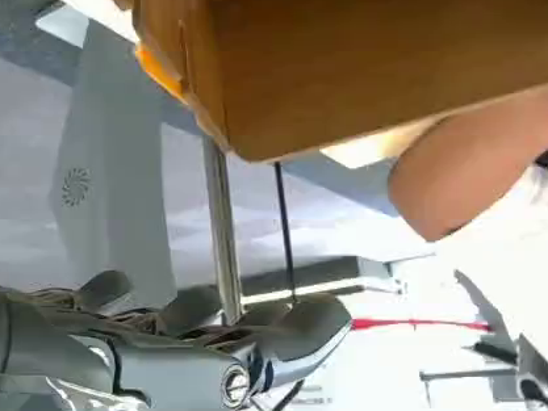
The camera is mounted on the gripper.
* **d_depth(the spot at (496,397), the spot at (101,259)):** 4.60 m
* **d_depth(the spot at (482,378), the spot at (233,0)):** 5.67 m
* **d_depth(the spot at (421,294), the spot at (55,66)):** 4.58 m
